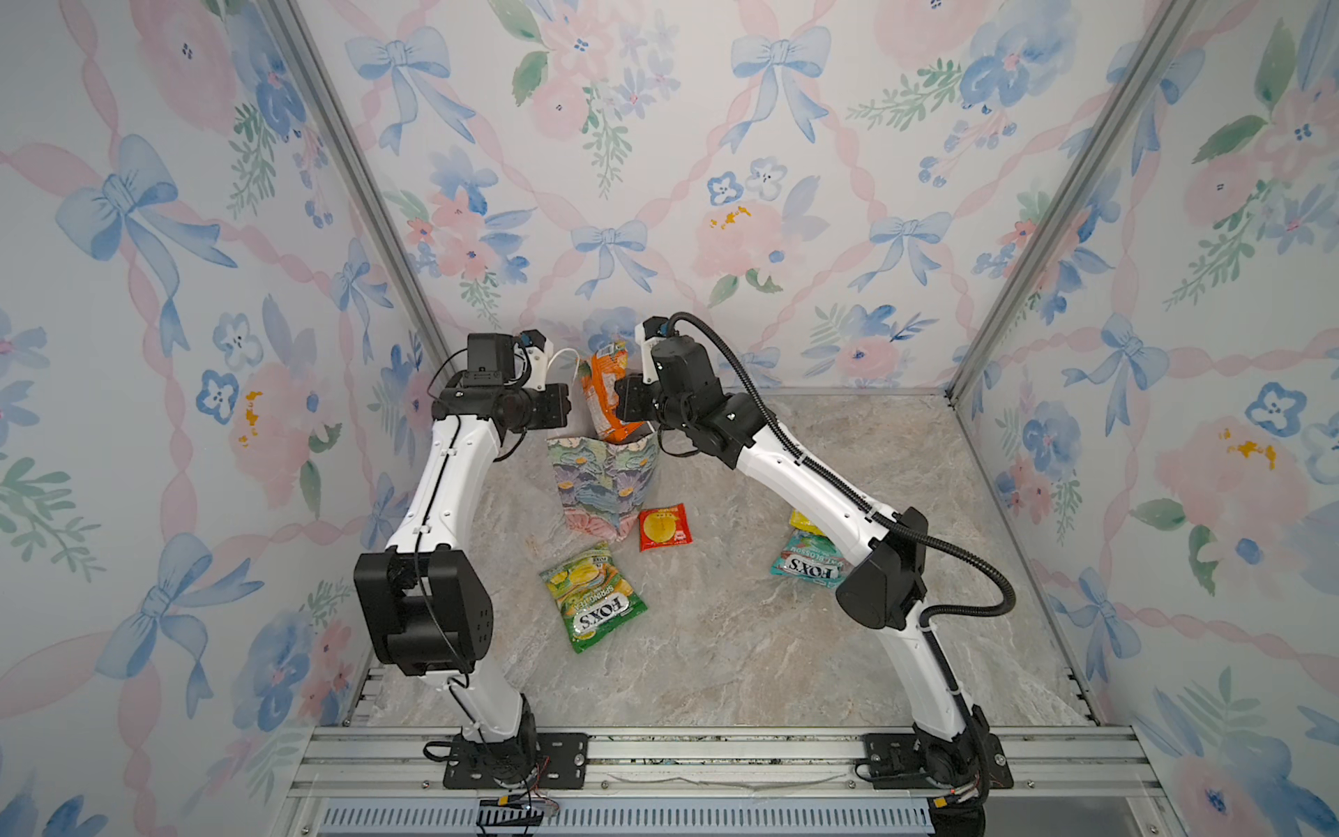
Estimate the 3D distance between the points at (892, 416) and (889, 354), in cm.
14.2
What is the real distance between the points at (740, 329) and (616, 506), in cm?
49.3
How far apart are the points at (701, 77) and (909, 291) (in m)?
0.570
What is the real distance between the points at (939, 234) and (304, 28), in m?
1.056
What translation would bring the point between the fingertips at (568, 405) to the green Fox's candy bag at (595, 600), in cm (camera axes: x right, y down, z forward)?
4.4, 32.9, 0.9
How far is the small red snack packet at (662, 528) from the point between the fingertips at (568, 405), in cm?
29.5
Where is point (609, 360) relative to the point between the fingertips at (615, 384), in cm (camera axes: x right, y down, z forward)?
-1.0, -3.8, 0.3
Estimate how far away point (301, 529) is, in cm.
74.4
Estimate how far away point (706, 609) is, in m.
0.905
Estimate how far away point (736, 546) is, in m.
0.979
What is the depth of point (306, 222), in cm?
77.4
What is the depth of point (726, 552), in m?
0.975
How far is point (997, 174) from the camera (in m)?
0.890
